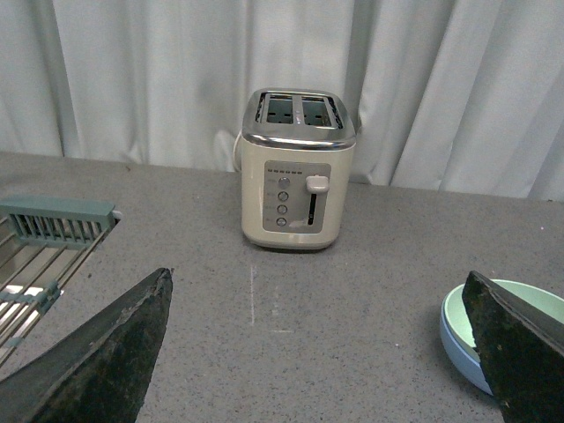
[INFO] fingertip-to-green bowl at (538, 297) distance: 16.3 inches
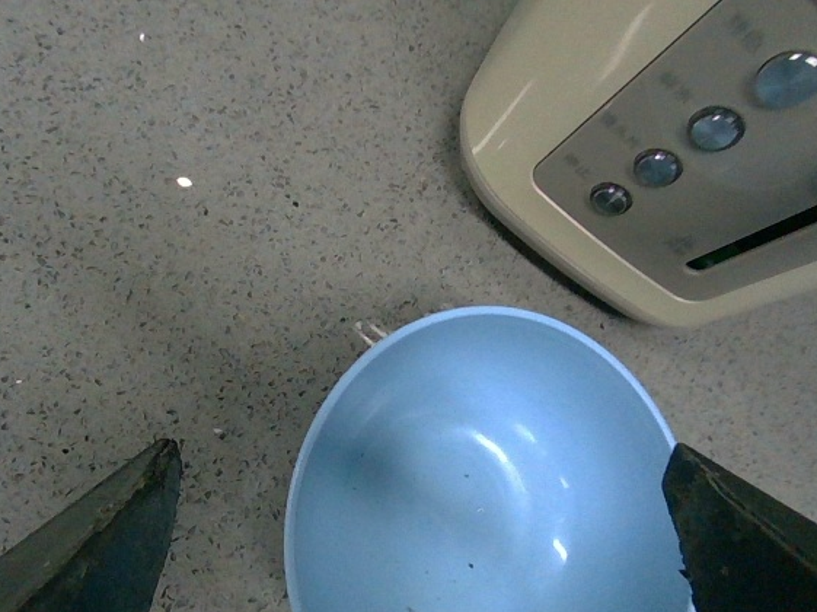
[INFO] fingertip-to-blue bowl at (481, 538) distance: 5.1 inches
